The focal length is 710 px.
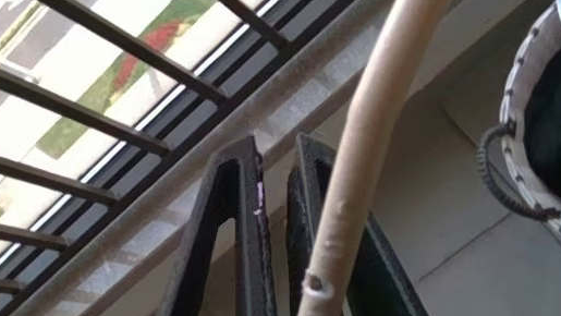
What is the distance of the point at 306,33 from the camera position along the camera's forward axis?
110.1cm

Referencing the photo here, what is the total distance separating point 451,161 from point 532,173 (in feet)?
1.12

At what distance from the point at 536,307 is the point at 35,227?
2.783ft

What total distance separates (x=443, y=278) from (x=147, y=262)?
1.671ft

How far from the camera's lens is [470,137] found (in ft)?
4.17

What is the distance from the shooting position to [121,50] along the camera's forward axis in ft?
3.05

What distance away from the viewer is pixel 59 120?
1028 mm

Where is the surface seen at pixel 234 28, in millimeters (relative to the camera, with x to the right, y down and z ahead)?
(-74, -197, 1099)

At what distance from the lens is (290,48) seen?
110.5cm

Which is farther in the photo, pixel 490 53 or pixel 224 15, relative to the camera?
pixel 490 53

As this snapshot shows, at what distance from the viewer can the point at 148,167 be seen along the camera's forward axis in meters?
1.17

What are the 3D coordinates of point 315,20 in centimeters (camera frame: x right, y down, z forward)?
(4.9, -20.7, 109.1)

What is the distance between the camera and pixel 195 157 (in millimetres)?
1186

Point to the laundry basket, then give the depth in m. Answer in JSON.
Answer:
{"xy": [513, 113], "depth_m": 0.932}

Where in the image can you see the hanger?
(386,82)

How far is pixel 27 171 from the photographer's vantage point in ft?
3.36

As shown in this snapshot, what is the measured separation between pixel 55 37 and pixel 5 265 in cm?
54.5
